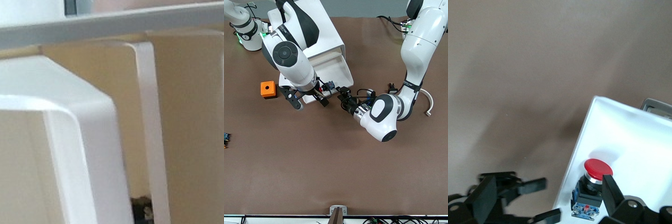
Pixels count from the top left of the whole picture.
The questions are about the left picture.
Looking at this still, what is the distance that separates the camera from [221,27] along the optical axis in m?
0.29

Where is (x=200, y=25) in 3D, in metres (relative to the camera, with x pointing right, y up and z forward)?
(0.057, 0.055, 0.286)

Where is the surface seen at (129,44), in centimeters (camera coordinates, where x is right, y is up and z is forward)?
(1.1, 4.0, 27.7)

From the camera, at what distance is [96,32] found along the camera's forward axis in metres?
0.27

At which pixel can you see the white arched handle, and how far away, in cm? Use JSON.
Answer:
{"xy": [103, 188], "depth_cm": 13.4}

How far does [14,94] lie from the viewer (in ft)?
0.52

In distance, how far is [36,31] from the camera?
25.5 cm

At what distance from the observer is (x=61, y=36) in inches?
10.23

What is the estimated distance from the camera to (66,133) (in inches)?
5.47

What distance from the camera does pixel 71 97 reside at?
0.14 m

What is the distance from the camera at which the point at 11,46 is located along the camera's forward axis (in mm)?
253

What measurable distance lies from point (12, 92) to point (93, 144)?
0.04 m
